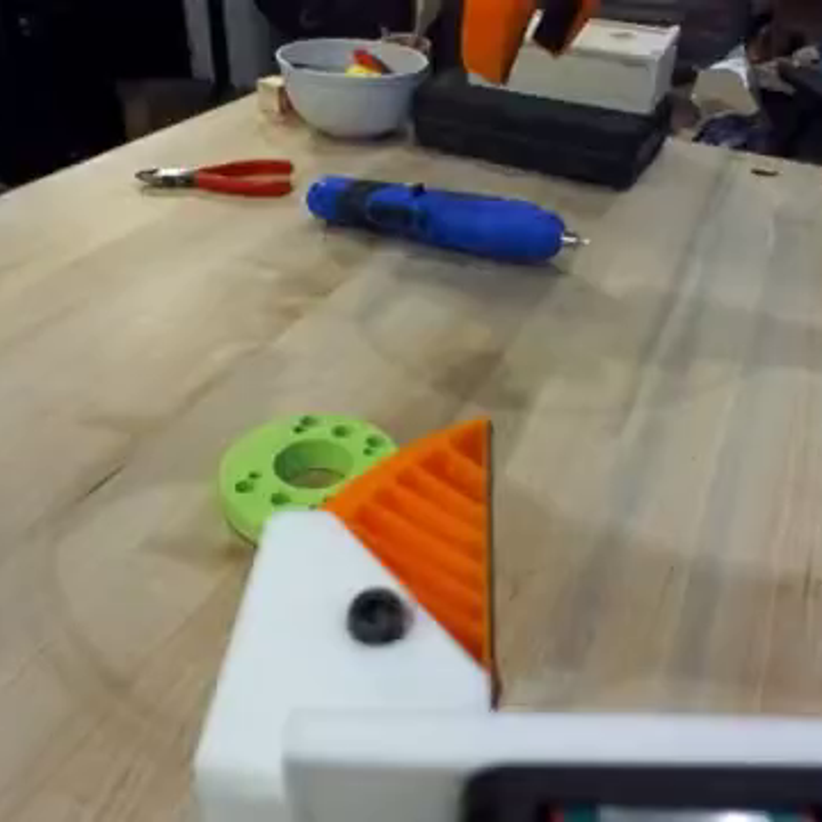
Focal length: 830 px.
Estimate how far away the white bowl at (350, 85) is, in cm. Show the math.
Physical span ≈ 12.9 cm
Edge pixels: (284, 89), (416, 89)
Apparent span = 416 - 284 = 132 px
Distance = focal length × physical span / apparent span = 830 × 12.9 / 132 = 81.1 cm
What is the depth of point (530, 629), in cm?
35.8
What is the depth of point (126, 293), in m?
0.565
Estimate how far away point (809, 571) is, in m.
0.399
